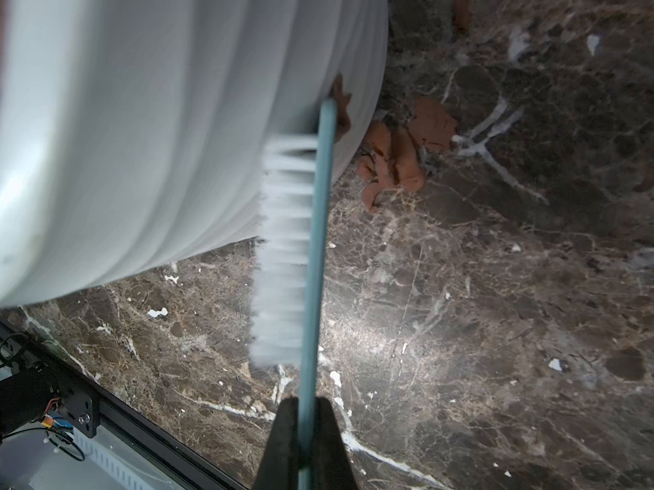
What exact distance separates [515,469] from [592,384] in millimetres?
72

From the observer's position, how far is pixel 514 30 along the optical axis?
0.16m

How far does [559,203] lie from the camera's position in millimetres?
163

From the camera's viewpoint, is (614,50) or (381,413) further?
(381,413)

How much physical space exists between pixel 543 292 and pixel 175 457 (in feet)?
1.26

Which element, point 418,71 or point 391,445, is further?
point 391,445

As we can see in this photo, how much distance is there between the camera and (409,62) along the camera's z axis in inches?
6.81

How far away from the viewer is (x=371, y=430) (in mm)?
217

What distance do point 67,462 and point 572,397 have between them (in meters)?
0.64

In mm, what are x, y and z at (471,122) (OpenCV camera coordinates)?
(82, -65, 169)

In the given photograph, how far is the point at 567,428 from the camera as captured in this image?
17.8 centimetres

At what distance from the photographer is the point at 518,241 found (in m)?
0.17

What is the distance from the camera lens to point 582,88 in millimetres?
153

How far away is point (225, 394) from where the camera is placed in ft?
0.85

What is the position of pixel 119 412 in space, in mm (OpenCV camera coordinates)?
(-265, 199, 320)

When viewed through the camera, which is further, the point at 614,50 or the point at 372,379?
the point at 372,379

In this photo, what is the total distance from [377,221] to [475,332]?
9.1 cm
